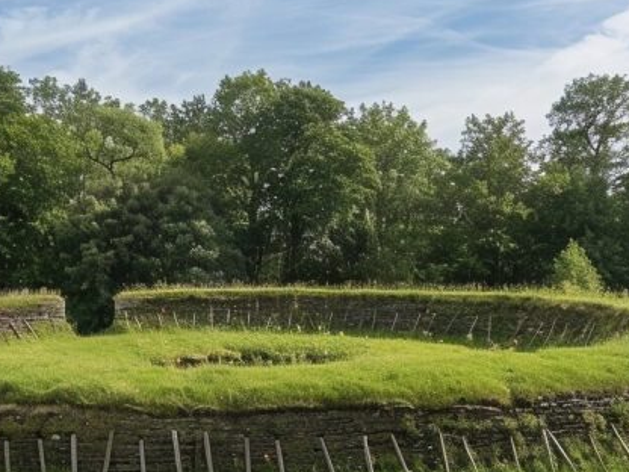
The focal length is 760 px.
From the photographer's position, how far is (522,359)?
51.3ft

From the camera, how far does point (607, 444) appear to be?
13.9 meters

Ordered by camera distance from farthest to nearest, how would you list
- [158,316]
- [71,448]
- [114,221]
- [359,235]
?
1. [359,235]
2. [114,221]
3. [158,316]
4. [71,448]

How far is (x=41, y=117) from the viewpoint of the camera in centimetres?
4794

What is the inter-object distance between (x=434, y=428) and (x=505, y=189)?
1470 inches

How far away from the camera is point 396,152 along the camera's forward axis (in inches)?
1971

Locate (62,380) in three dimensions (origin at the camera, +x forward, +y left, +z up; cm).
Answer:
(1328, 456, -261)

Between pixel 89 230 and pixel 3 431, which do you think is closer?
pixel 3 431

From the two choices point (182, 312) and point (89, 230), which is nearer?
point (182, 312)

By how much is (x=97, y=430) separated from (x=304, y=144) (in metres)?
34.1

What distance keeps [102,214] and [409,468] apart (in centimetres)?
3261

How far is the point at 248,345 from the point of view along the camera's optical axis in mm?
25760

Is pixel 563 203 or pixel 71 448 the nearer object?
pixel 71 448

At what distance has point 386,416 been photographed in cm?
1303

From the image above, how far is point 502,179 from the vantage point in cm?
4865

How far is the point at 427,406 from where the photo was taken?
1325 centimetres

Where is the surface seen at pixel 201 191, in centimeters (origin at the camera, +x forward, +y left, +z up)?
(4300, 647, 249)

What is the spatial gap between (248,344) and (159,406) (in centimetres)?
1361

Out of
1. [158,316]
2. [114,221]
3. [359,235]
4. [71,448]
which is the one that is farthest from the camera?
[359,235]

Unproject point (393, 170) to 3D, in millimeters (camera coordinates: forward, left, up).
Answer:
(49790, -4951, 4143)

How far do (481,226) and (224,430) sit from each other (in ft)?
121

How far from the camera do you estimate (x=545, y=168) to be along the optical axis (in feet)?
161

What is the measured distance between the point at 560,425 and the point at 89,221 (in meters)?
33.0
